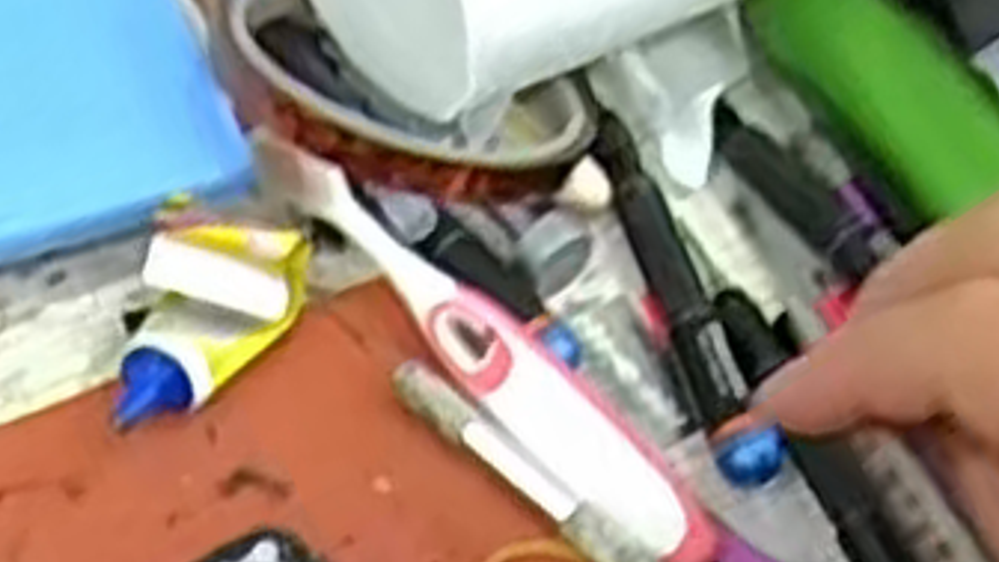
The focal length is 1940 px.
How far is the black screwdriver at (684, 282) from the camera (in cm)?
42.2
